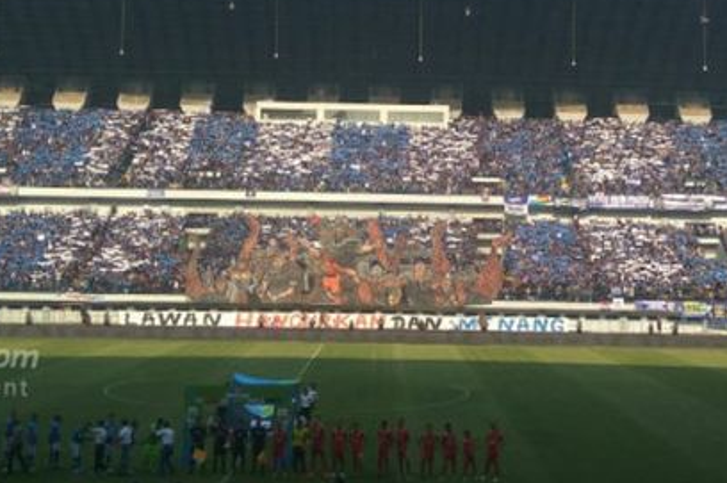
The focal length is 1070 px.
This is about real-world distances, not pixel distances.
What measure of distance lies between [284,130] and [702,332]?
31.3 m

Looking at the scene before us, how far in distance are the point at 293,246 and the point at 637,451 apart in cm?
3851

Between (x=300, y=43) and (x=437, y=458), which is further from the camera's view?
(x=300, y=43)

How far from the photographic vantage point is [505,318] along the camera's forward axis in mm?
56786

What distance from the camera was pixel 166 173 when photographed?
68.7 meters

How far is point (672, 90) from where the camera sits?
74.1 m

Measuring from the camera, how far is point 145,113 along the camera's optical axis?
74.8 m

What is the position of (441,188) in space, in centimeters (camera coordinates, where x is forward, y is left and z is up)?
(6797, -493, 340)

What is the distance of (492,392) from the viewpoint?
35.1m

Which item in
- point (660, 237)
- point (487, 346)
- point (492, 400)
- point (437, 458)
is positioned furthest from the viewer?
point (660, 237)

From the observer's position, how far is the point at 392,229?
2565 inches

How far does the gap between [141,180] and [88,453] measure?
147 ft

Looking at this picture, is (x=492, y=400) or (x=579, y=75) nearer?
(x=492, y=400)

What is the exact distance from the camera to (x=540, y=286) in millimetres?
60718

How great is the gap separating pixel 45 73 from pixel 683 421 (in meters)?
56.8

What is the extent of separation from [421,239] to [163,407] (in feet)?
114

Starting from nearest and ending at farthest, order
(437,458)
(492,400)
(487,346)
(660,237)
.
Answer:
(437,458) → (492,400) → (487,346) → (660,237)

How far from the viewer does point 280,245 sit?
62.6 m

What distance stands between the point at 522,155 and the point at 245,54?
65.3 feet

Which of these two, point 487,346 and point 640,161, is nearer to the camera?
point 487,346

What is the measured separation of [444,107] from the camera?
7304cm

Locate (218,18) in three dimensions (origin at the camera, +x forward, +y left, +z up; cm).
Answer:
(6882, 935, 1435)

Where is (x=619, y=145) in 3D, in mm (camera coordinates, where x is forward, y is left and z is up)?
(71433, -17220, 6474)
